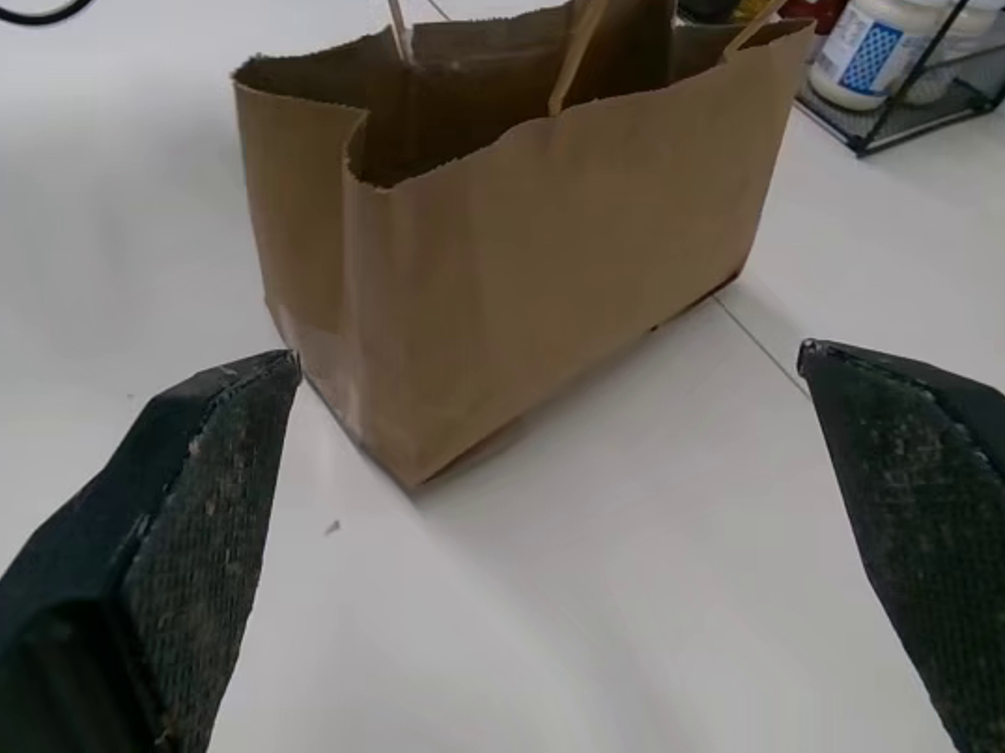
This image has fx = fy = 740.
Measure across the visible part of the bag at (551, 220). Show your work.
Real size ≈ 23.2 cm
Endpoints: (266, 288), (771, 169)
Size in the image = √((771 - 266)² + (288 - 169)²) = 519 px
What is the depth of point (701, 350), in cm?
35.9
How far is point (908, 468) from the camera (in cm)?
7.7
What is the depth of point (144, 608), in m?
0.059
